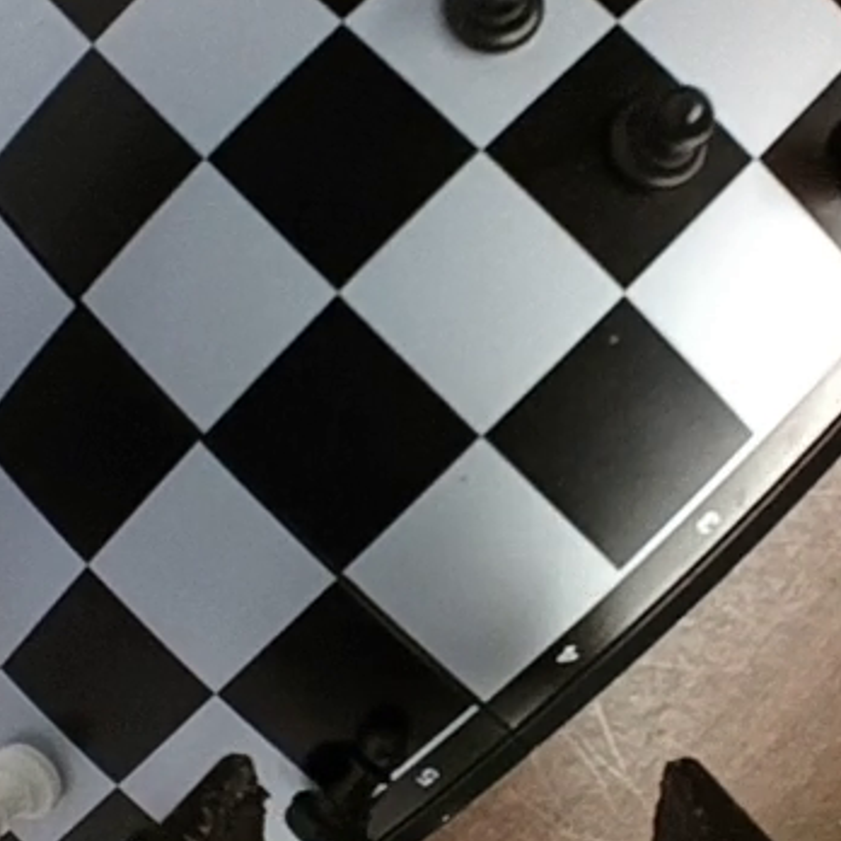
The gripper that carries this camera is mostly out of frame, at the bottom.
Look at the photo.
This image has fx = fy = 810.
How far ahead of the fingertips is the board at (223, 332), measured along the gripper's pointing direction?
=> ~5.4 cm
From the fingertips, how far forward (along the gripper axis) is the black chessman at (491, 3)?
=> ~6.0 cm
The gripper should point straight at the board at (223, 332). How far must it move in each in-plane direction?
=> 3.8 cm to the left; 4.1 cm up
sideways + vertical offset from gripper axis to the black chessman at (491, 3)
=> 0.4 cm to the right; 9.1 cm up
